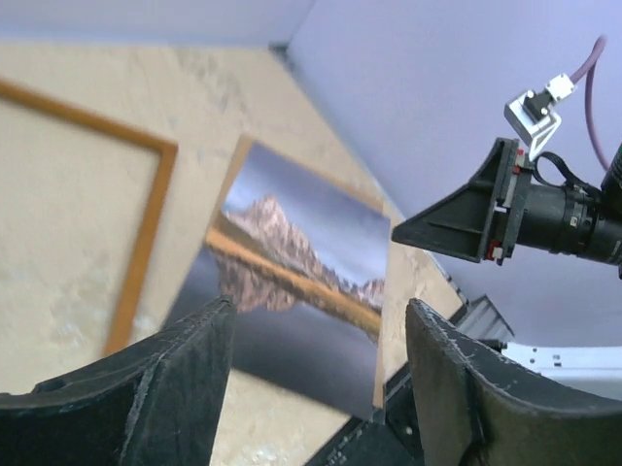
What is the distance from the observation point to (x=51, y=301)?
46.0 centimetres

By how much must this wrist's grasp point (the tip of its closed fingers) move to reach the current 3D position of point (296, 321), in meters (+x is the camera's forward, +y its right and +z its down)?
(0.441, -0.022, 0.099)

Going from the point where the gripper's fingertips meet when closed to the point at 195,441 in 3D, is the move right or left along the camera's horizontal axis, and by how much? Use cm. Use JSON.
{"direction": "left", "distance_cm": 3.3}

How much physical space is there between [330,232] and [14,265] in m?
0.437

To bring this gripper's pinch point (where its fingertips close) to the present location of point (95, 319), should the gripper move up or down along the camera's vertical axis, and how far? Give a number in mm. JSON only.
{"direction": "down", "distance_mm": 69}

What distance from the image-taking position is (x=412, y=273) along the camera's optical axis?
77.5 cm

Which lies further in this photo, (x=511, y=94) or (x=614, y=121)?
(x=511, y=94)

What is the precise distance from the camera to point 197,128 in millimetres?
705

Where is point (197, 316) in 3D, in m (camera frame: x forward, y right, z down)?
(0.121, -0.032, 0.024)

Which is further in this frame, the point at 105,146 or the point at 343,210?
the point at 343,210

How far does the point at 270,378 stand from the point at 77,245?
0.279m

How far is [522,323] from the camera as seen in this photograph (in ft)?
2.636

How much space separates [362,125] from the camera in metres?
0.924

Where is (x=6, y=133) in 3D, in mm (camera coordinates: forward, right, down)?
(540, -372, -122)

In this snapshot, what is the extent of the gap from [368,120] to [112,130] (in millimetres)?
515

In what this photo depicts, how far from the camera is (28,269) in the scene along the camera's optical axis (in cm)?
46.7

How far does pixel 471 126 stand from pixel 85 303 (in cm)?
67.6

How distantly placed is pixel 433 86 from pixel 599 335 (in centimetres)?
55.1

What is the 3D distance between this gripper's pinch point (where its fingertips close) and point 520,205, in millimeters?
258

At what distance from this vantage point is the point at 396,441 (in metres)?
0.565

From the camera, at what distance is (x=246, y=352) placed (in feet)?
1.737

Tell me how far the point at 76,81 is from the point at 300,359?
519 mm

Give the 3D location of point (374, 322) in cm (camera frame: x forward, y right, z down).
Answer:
(66.3, 10.3, 14.4)

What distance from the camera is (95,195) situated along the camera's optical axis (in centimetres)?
55.2

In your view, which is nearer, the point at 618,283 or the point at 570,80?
the point at 570,80

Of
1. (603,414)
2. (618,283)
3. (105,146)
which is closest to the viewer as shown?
(603,414)

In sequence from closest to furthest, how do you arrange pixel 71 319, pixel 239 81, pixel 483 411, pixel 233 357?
pixel 483 411
pixel 71 319
pixel 233 357
pixel 239 81
